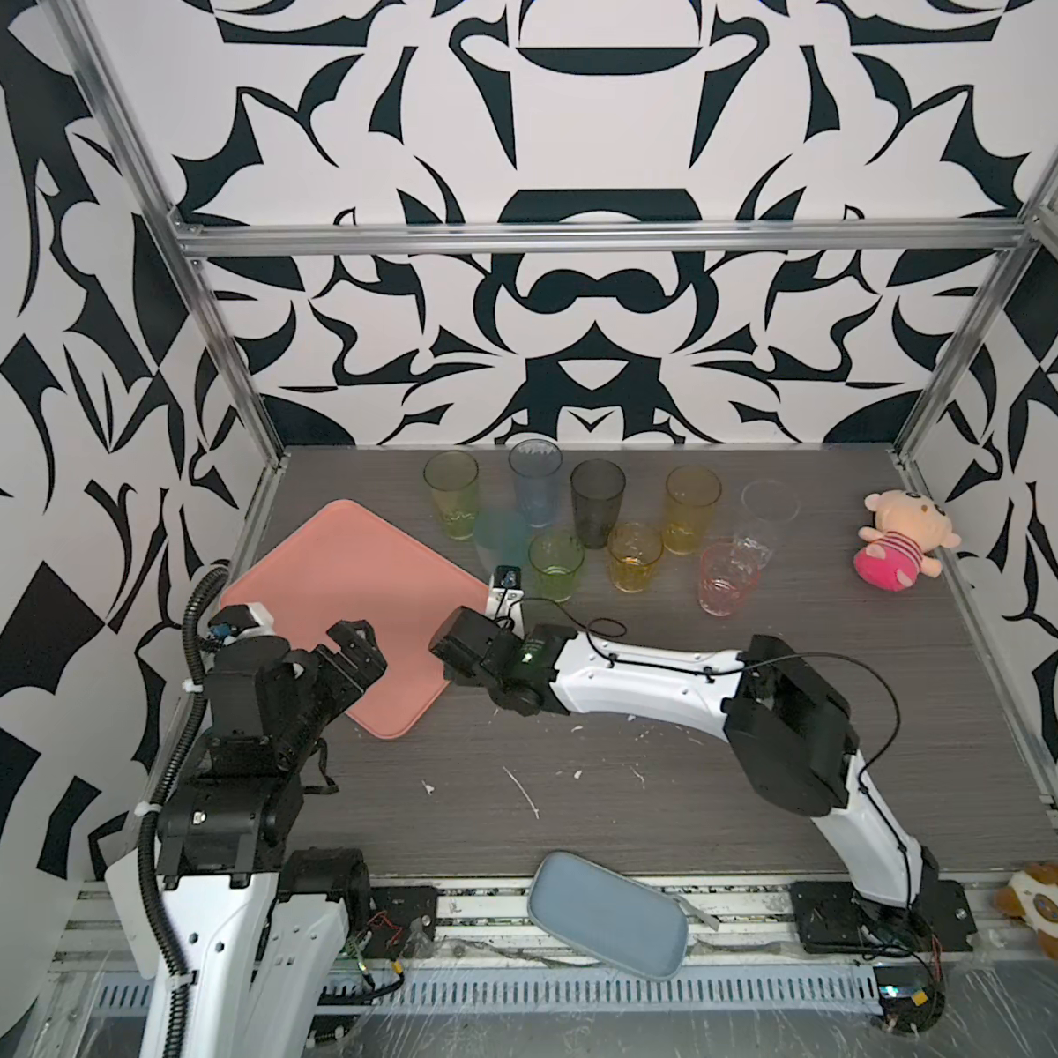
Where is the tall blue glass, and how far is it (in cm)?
(535, 463), 106.6 cm
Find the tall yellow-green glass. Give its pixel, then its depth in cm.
(450, 475), 101.5 cm
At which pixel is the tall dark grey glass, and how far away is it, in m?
(598, 486), 1.022 m
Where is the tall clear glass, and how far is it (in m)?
(768, 504), 0.983 m
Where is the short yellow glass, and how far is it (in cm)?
(632, 547), 104.9 cm
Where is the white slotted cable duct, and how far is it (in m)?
(700, 982), 0.719 m
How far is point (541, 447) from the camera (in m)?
1.07
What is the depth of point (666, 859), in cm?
80.3
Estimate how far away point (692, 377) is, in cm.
117.6
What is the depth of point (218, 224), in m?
0.95
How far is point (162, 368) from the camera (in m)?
0.95
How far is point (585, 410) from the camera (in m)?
1.24
